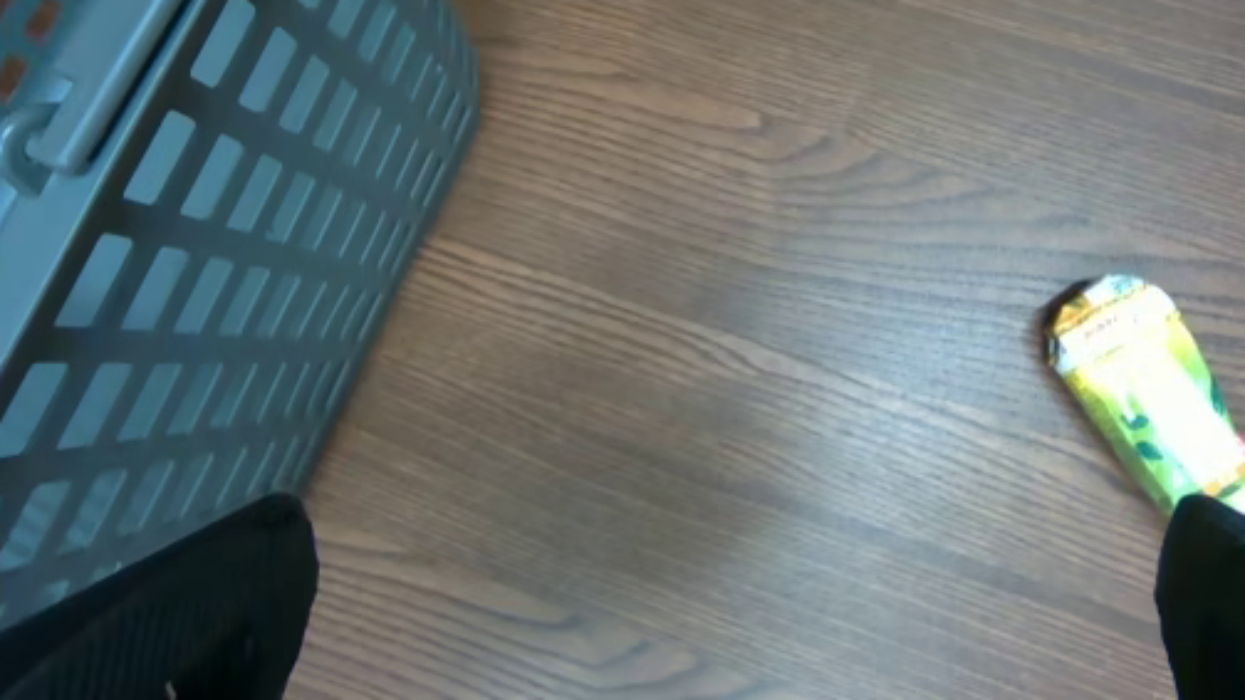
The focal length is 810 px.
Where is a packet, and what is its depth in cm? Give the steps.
Location: (1127, 362)
Opposite edges: (1120, 457), (1216, 386)
Size in pixels = √((1216 − 1120)² + (457 − 386)²) = 119 px
Real size ≈ 5.6 cm
Depth = focal length × real size ÷ size in pixels = 810 × 5.6 ÷ 119 = 38.1 cm
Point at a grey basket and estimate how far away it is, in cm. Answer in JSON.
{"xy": [149, 139], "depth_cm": 19.9}
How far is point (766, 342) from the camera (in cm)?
43.4
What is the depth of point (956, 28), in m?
0.459
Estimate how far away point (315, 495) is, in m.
0.431
